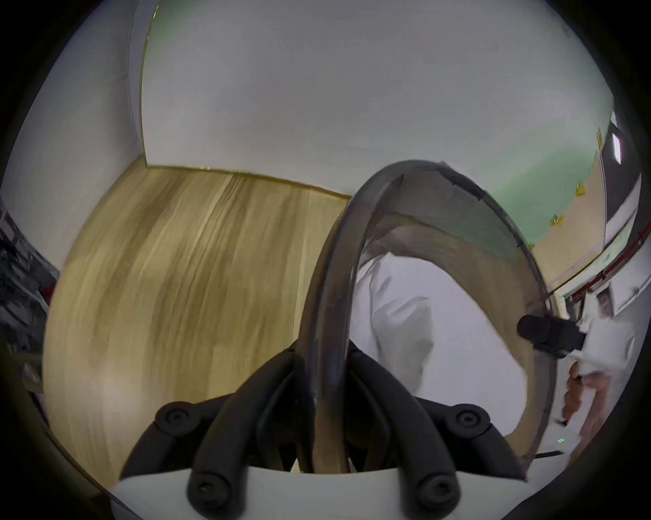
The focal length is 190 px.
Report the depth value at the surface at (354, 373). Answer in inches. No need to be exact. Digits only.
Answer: 3
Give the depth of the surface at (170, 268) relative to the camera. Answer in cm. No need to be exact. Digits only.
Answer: 18
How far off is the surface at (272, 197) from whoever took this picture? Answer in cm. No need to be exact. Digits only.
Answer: 28
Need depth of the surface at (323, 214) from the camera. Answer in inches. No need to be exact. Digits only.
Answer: 12
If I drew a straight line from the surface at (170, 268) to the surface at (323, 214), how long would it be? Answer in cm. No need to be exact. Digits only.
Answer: 23
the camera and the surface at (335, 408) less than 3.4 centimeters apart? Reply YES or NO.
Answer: NO
